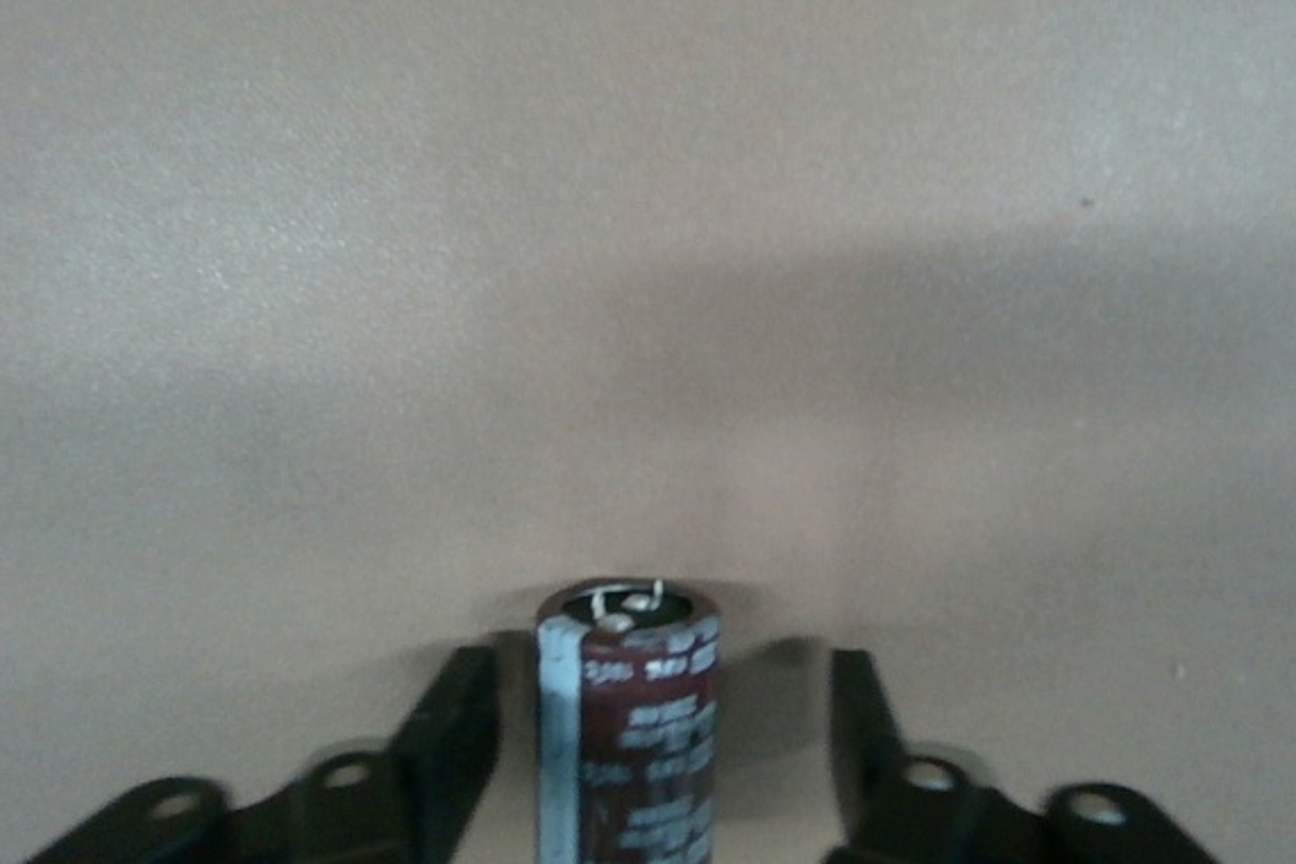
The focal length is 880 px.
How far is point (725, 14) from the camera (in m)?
0.149
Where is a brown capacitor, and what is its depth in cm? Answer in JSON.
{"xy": [629, 774], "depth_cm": 13.4}
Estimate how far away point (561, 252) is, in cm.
15.3
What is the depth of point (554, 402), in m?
0.156
